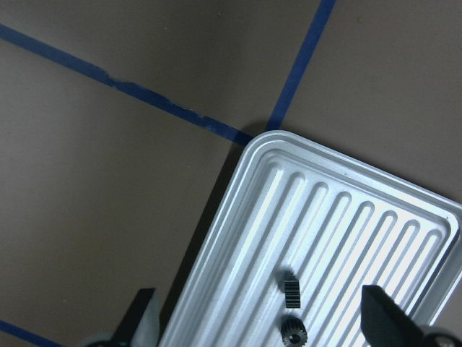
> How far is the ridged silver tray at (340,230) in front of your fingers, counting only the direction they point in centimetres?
Approx. 11.6cm.
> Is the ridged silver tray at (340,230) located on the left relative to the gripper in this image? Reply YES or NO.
NO.
